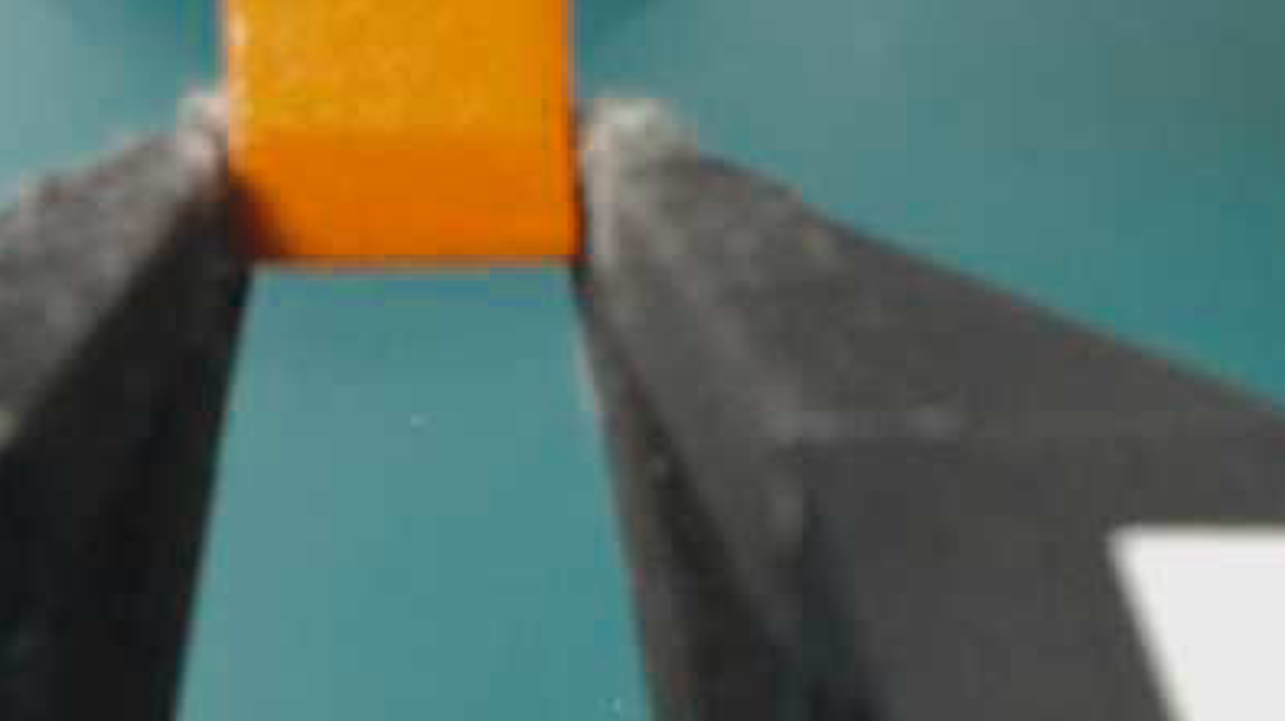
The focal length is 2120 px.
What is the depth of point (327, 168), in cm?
15.4
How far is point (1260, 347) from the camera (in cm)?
32.8
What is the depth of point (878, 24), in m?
0.35
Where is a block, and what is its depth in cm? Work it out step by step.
Pixel: (396, 86)
Opposite edges: (231, 102), (573, 88)
Size in pixels = sqrt((573 - 231)**2 + (102 - 88)**2) = 342 px
Actual size ~ 2.5 cm
Distance = focal length * actual size / size in pixels = 2120 * 2.5 / 342 = 15.5 cm
